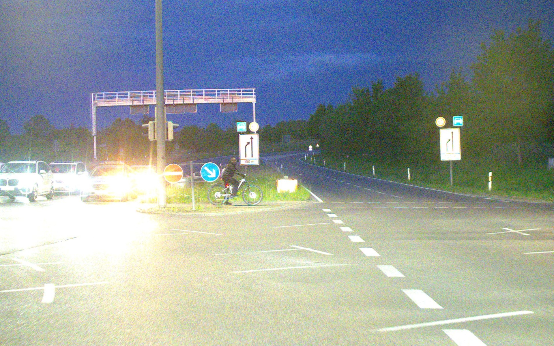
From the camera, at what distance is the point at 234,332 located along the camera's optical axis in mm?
9069

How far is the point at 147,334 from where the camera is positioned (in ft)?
29.2

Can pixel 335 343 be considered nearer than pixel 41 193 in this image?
Yes

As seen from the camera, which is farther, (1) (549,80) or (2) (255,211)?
(1) (549,80)

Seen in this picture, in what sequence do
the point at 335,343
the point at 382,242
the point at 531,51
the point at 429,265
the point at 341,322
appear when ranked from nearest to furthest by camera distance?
the point at 335,343 < the point at 341,322 < the point at 429,265 < the point at 382,242 < the point at 531,51

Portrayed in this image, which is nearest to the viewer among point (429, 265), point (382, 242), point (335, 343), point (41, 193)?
point (335, 343)

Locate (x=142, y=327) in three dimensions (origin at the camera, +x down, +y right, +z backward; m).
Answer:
(1.48, -1.24, -9.27)

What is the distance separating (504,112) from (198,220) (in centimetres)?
3676

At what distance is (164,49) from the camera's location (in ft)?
108

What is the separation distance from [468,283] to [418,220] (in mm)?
13540

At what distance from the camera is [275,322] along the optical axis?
9.59 metres

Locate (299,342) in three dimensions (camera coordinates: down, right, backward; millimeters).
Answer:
(1494, 206, -8564)

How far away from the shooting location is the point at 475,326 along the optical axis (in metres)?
9.34

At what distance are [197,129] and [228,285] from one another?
1824cm

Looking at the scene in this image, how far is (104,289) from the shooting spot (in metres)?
12.1

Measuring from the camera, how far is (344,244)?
18.6m

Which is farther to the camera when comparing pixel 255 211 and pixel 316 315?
pixel 255 211

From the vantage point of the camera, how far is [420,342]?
858 centimetres

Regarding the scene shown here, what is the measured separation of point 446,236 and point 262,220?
674 cm

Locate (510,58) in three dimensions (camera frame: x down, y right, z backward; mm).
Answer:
(-6584, 14041, -58975)

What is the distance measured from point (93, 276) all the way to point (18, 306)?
9.46ft

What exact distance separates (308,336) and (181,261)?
6.87 m

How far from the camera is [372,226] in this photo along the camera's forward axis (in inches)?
943
